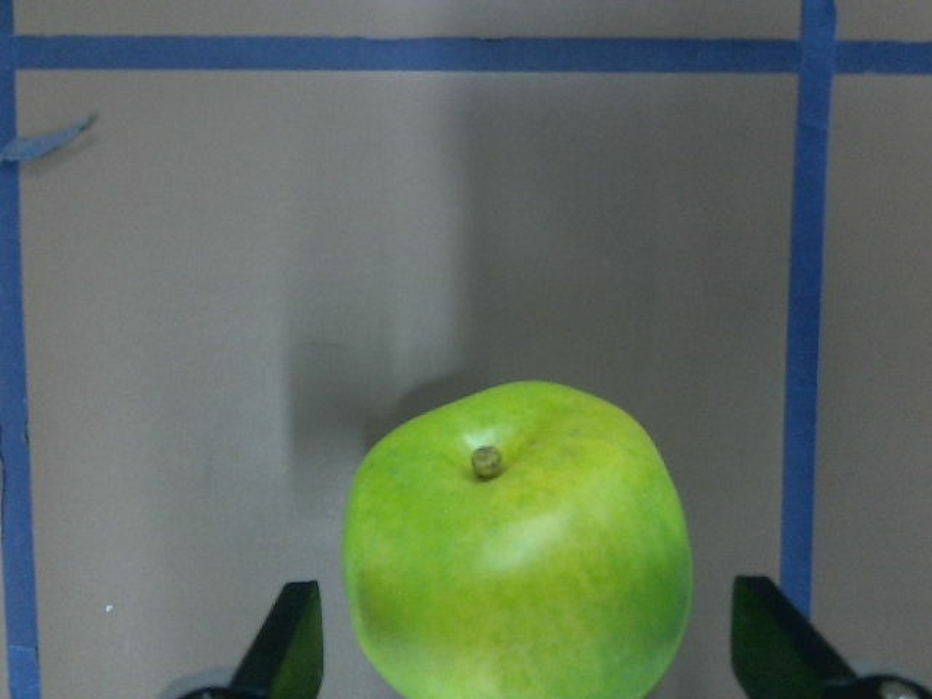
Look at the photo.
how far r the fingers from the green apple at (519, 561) 1 inch
